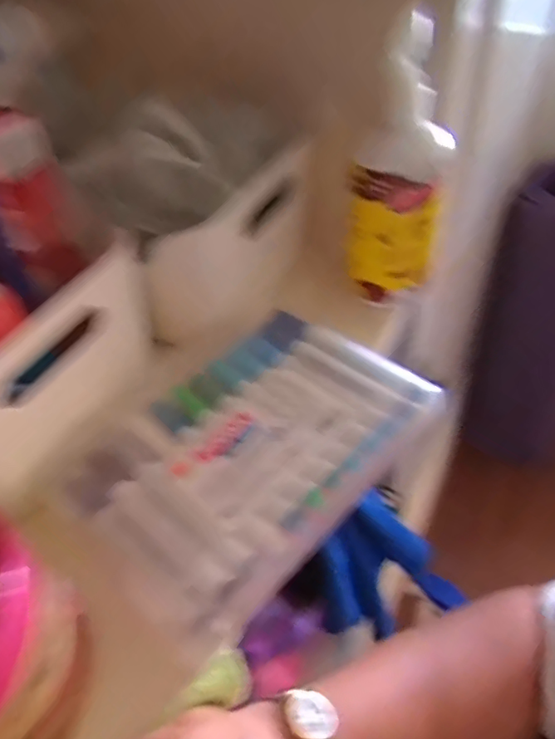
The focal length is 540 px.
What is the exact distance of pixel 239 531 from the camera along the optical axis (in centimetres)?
25.1

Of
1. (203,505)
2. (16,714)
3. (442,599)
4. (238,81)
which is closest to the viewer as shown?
(16,714)

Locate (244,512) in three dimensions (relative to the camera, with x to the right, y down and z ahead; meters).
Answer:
(-0.016, 0.068, 0.256)

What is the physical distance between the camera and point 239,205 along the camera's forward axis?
1.060ft

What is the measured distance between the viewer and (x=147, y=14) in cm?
50.0

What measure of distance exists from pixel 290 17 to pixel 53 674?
42.3cm

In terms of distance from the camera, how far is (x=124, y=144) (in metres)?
0.30

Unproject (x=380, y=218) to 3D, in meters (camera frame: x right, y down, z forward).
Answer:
(0.064, -0.094, 0.336)

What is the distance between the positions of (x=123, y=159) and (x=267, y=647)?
1.136 feet

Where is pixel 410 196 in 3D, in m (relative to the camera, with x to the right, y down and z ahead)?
(0.079, -0.103, 0.322)

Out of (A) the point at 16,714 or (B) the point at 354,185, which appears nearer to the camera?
(A) the point at 16,714

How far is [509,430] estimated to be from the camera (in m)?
1.53

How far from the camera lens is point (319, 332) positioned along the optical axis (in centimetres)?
33.7

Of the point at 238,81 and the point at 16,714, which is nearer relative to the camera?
the point at 16,714

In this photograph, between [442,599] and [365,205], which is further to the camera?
[442,599]

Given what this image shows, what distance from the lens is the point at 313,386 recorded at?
305 millimetres

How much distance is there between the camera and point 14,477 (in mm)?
265

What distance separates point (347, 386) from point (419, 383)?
0.133 ft

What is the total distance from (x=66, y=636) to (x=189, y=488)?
8.1 cm

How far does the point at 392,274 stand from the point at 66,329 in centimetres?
21.0

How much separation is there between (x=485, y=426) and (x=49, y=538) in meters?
1.48

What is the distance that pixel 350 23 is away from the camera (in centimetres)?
34.6

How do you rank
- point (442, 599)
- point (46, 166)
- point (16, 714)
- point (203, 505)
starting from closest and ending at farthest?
point (16, 714), point (203, 505), point (46, 166), point (442, 599)
